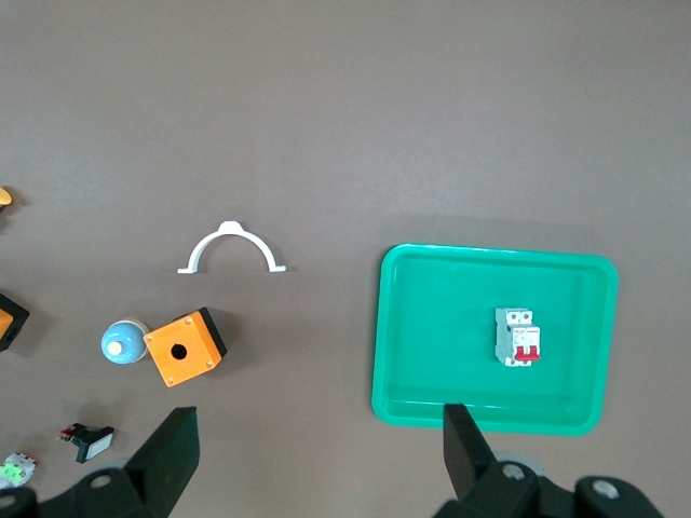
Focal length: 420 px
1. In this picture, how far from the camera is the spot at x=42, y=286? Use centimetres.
60.7 centimeters
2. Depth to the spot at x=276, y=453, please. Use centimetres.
63.1 centimeters
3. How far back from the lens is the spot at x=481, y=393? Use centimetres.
62.0 centimeters
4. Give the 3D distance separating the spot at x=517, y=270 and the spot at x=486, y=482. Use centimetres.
54.5 centimeters
